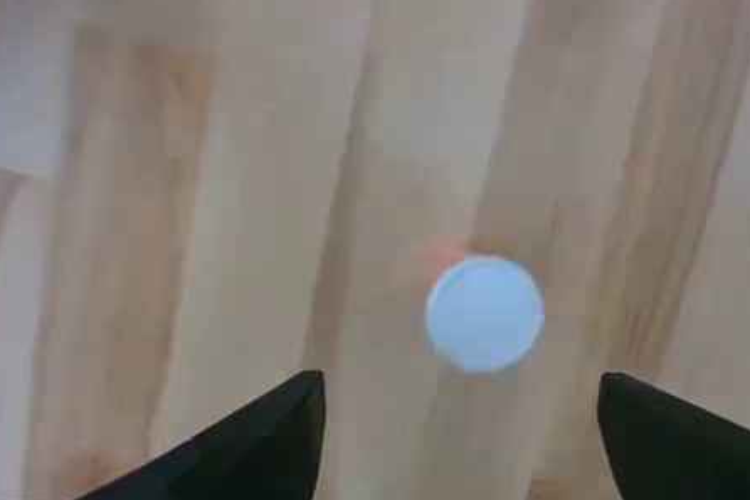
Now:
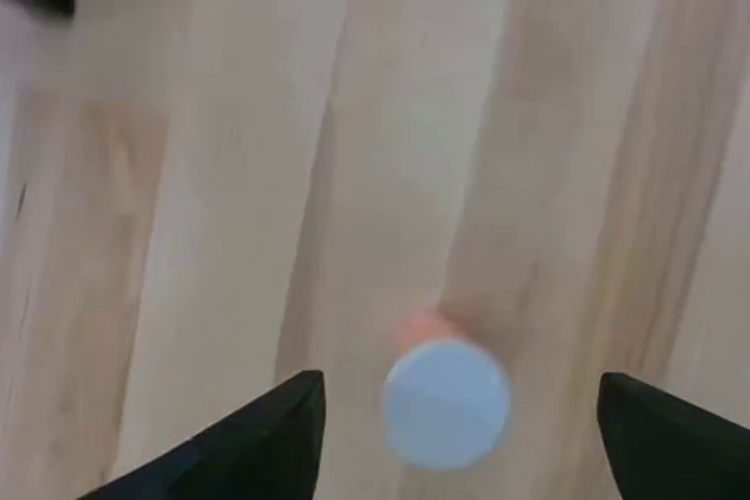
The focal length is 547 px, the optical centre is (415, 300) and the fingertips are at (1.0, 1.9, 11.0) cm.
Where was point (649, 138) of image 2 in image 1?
[670, 86]
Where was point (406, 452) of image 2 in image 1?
[447, 354]
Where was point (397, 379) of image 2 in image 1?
[436, 299]
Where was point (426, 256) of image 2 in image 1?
[457, 195]
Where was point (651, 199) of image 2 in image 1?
[670, 144]
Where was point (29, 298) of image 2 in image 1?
[84, 234]
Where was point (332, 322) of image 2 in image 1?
[368, 256]
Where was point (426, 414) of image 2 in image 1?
[465, 322]
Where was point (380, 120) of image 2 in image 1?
[416, 66]
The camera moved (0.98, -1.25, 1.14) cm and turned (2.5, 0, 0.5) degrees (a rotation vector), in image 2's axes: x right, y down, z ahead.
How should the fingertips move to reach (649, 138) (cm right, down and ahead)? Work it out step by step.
In image 1: (670, 86)
Lens distortion: small
Corrected for the turn = (670, 86) rotated by (-2.5, 0, -0.5) degrees = (664, 111)
Shift in y = 111 − 138 = -27 px
Pixels from centre = 111 − 300 = -189 px
Depth = (focal length × move down − pixels from centre × move ahead) ÷ shift = (547 × (-1.25) − (-189) × 1.14) ÷ (-27) = (-683.75 − (-215.46)) ÷ (-27) = -468.29 ÷ (-27) = 17.3 cm
Right of the camera = (x − centre x) × depth ÷ focal length = (649 − 415) × 17.3 ÷ 547 = 7.4 cm
Down from the camera = (y − centre y) × depth ÷ focal length = (138 − 300) × 17.3 ÷ 547 = -5.1 cm
Offset = (right, down, depth) − fingertips = (7.4, -5.1, 17.3) − (1.0, 1.9, 11.0) = (6.4, -7.0, 6.3) cm
Would the fingertips close on that exact spot? no
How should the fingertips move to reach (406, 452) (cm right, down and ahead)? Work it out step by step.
In image 1: (447, 354)
Lens distortion: small
Corrected for the turn = (447, 354) rotated by (-2.5, 0, -0.5) degrees = (448, 378)
Shift in y = 378 − 452 = -74 px
Pixels from centre = 378 − 300 = 78 px
Depth = (focal length × move down − pixels from centre × move ahead) ÷ shift = (547 × (-1.25) − 78 × 1.14) ÷ (-74) = (-683.75 − 88.92) ÷ (-74) = -772.67 ÷ (-74) = 10.4 cm
Right of the camera = (x − centre x) × depth ÷ focal length = (406 − 415) × 10.4 ÷ 547 = -0.2 cm
Down from the camera = (y − centre y) × depth ÷ focal length = (452 − 300) × 10.4 ÷ 547 = 2.9 cm
Offset = (right, down, depth) − fingertips = (-0.2, 2.9, 10.4) − (1.0, 1.9, 11.0) = (-1.2, 1.0, -0.6) cm
Would the fingertips close on that exact spot? yes
